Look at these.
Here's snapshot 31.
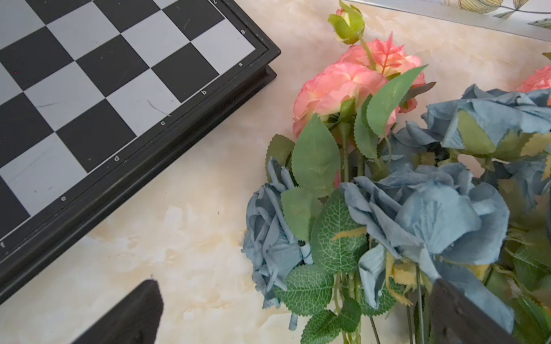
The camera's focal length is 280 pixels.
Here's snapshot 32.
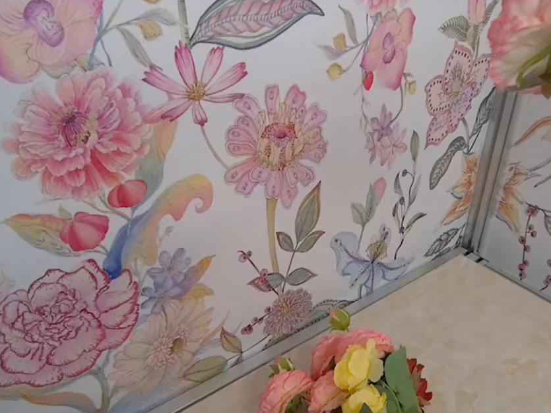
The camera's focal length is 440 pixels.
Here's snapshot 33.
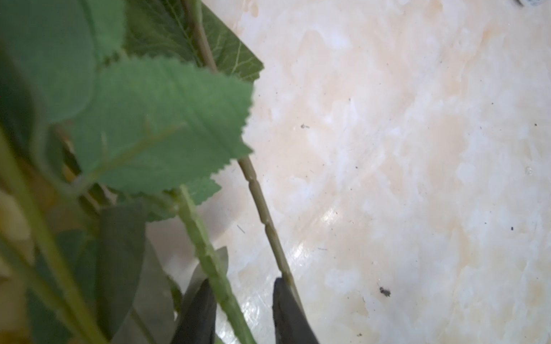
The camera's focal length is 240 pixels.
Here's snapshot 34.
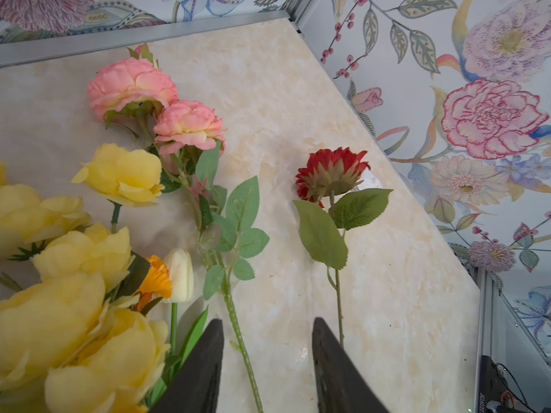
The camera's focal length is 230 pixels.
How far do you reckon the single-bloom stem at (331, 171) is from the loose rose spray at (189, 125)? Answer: 174 mm
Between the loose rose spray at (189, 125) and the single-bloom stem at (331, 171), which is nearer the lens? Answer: the loose rose spray
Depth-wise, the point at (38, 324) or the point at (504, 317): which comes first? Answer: the point at (38, 324)
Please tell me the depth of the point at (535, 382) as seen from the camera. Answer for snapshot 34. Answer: 527 mm
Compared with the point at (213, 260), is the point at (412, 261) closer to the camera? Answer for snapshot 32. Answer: nope
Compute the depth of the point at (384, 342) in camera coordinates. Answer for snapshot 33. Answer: 175 mm
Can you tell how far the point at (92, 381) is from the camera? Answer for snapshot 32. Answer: 519 mm
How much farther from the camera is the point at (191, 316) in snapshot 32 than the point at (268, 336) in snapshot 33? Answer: 428 mm
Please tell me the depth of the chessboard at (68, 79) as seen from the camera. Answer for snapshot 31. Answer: 196 mm
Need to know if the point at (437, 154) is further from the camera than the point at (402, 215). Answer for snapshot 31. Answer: yep
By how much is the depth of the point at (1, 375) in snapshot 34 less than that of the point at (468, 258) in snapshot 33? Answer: 121 mm
